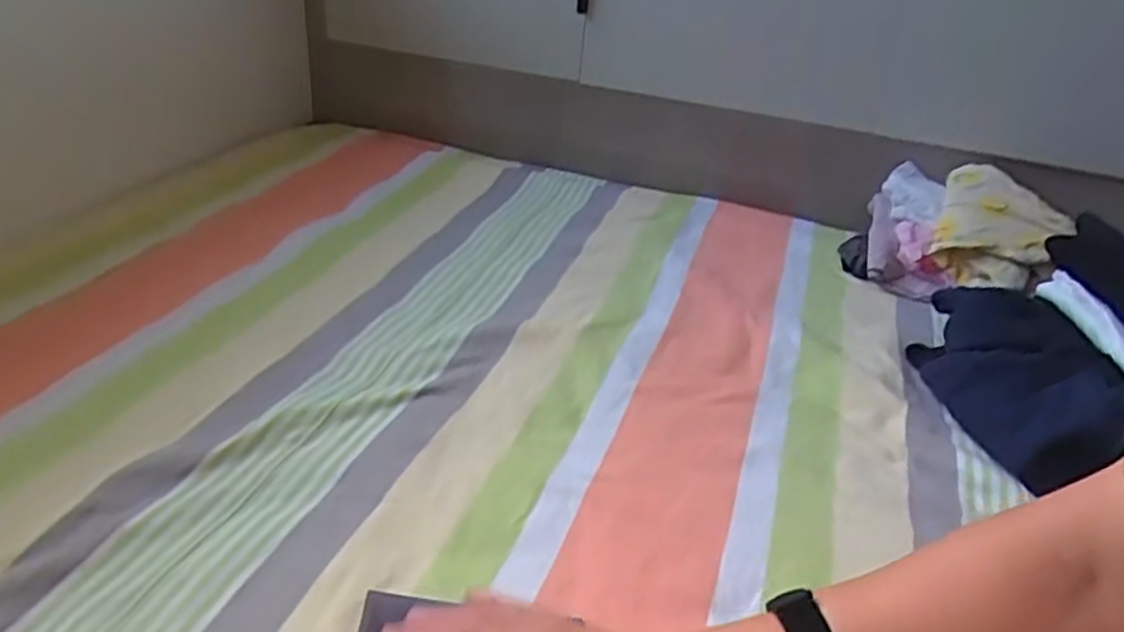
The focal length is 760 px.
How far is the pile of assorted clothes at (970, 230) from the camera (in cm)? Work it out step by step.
Edge pixels: (870, 224), (1075, 231)
True span: about 26.5 cm
Apparent span = sqrt((1075 - 870)^2 + (231 - 224)^2) = 205 px
Depth = focal length * true span / apparent span = 760 * 26.5 / 205 = 98.2 cm
